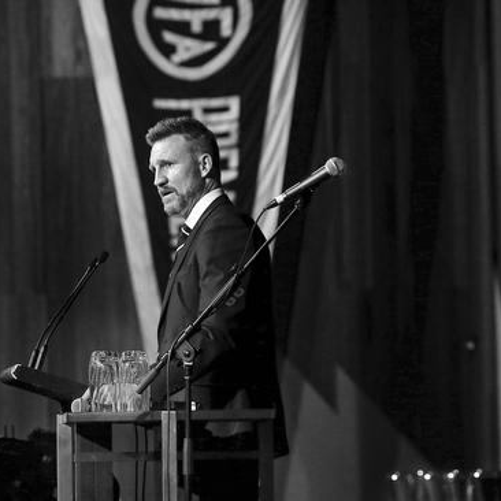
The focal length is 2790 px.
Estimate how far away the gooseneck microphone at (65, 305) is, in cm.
793.0
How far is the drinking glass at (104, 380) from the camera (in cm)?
720.7
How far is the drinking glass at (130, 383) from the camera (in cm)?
719.5
